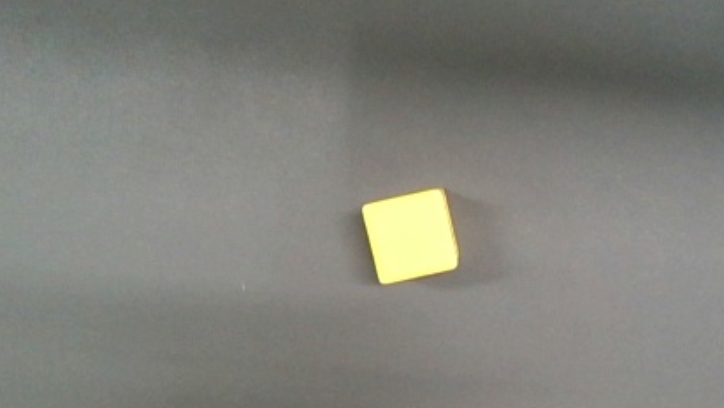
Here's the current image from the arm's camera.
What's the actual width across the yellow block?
5.0 cm
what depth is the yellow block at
41.4 cm
